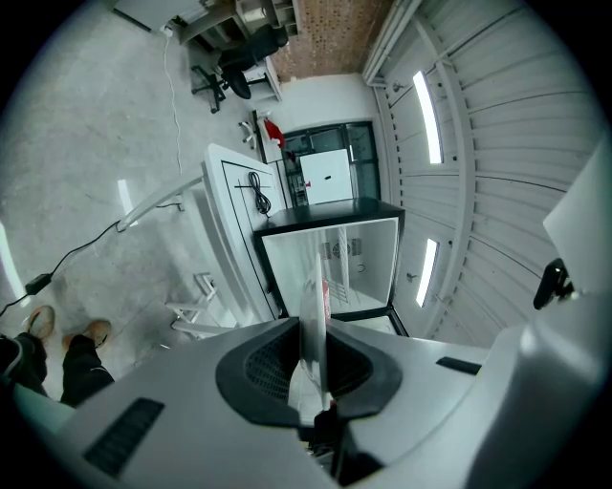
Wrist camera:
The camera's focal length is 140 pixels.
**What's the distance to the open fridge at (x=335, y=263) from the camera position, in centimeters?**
69.1

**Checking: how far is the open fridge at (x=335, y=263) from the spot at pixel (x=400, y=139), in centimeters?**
323.7

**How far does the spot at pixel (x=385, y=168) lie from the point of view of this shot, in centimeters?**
279.1

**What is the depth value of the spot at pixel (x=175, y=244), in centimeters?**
83.0

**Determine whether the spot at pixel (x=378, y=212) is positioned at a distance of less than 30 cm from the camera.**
Nope

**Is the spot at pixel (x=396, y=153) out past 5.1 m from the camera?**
Nope

